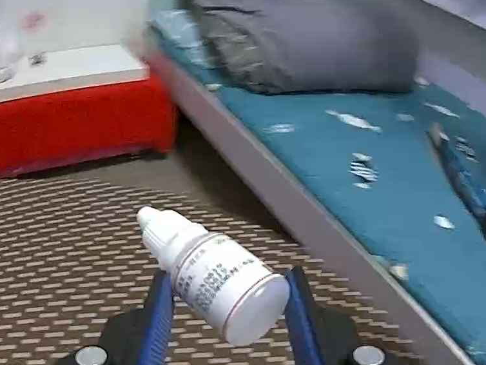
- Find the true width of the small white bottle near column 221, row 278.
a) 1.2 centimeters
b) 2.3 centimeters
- b
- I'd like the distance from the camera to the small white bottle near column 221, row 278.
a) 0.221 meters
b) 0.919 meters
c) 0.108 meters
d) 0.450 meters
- c
